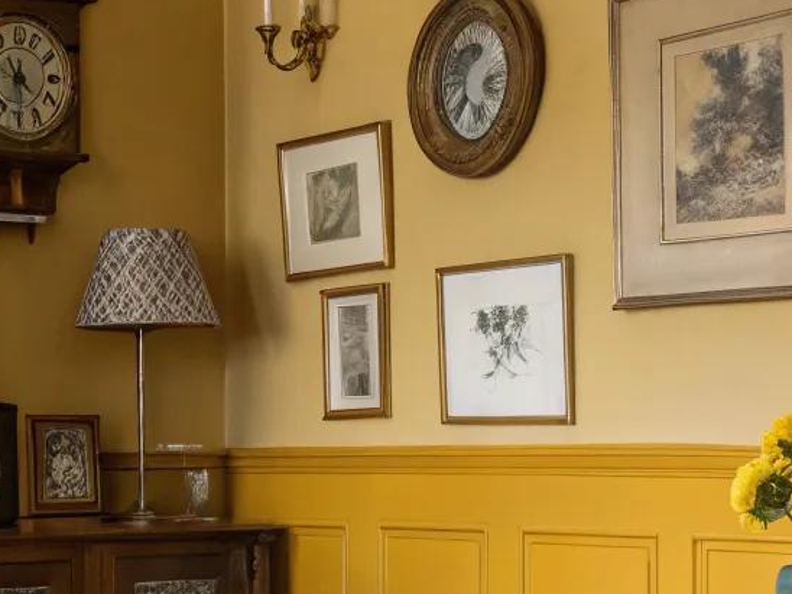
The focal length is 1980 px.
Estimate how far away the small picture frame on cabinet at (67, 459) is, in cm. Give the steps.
Endpoints: (62, 415), (62, 513)
True size: about 25.0 cm
Size in pixels = 513 - 415 = 98 px
Distance from the camera = focal length * true size / size in pixels = 1980 * 25.0 / 98 = 505.1 cm
